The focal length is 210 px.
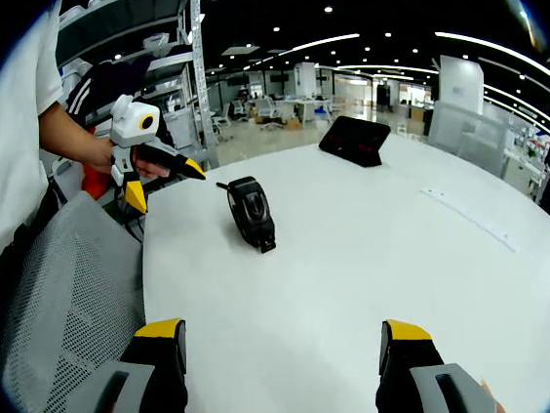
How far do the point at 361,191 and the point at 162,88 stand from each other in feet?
7.184

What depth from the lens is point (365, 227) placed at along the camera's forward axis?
30.5 cm

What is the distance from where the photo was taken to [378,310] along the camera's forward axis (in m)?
0.182

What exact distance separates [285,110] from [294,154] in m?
4.539

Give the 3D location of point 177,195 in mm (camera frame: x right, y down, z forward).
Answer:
(-243, -29, 478)

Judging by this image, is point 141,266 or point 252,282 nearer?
point 252,282

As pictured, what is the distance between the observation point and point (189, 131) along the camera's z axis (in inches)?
44.25

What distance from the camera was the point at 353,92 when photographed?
499.4cm

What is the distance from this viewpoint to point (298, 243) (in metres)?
0.290

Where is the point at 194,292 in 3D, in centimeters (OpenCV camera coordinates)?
(-10.3, 10.6, 23.0)

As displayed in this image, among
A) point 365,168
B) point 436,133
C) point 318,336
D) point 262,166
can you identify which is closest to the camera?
point 318,336

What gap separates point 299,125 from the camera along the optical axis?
14.351ft

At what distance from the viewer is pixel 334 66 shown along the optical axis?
484.4cm

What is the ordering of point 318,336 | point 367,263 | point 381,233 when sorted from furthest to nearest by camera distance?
point 381,233, point 367,263, point 318,336

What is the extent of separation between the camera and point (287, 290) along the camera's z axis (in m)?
0.224

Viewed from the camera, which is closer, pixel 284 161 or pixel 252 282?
pixel 252 282

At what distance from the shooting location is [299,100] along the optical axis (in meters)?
4.708

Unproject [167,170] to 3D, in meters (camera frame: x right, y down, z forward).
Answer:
(-0.195, -0.068, 0.335)

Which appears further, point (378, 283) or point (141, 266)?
point (141, 266)

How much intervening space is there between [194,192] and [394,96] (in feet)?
20.751

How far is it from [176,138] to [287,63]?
5.473m

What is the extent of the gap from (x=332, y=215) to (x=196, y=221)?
0.812 feet

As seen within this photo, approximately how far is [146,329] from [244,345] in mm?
120
